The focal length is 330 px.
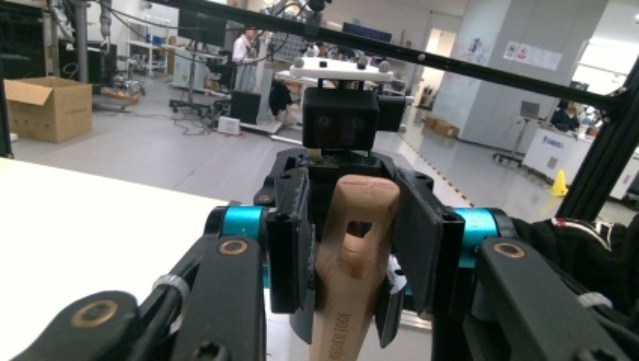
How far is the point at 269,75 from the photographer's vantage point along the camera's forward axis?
3.704 m

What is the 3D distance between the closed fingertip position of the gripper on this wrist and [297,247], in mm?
39

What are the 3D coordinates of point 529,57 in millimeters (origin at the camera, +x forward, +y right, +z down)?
(4573, 2962, -1731)

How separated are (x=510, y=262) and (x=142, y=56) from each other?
4.937 m

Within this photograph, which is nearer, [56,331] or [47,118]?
[56,331]

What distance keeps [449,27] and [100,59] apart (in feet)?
15.158

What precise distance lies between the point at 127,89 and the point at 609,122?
4097 millimetres

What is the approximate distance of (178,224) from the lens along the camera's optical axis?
495mm

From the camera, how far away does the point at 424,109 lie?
5.235 metres

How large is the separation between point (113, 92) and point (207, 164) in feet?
5.705

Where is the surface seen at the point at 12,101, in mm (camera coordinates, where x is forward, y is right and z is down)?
(2067, -1951, -502)

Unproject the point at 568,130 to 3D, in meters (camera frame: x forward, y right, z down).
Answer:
(3.909, 3.005, -0.607)

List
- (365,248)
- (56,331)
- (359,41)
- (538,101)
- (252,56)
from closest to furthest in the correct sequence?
(56,331) < (365,248) < (359,41) < (252,56) < (538,101)

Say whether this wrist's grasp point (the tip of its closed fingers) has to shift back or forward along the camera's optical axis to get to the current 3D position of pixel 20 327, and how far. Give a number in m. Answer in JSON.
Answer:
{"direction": "forward", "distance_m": 0.168}

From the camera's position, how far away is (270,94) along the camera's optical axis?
12.938 ft

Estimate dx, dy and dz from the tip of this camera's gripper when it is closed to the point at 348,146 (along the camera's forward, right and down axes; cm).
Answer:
(7.5, 0.7, -2.7)

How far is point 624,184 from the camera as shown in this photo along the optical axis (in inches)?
132.96

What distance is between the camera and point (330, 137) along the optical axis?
0.183 m

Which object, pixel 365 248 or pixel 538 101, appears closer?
pixel 365 248

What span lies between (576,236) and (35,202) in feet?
2.304

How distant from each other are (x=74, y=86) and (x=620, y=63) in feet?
20.683

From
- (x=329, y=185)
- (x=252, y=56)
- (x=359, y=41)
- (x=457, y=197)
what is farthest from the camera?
(x=252, y=56)

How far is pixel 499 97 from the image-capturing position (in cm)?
448.8

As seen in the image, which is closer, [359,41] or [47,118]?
[359,41]

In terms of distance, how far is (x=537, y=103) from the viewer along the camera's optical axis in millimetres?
4298

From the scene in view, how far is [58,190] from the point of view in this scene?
51.0cm

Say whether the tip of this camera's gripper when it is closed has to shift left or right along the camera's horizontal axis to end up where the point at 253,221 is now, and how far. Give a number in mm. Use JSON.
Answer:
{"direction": "left", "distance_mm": 27}
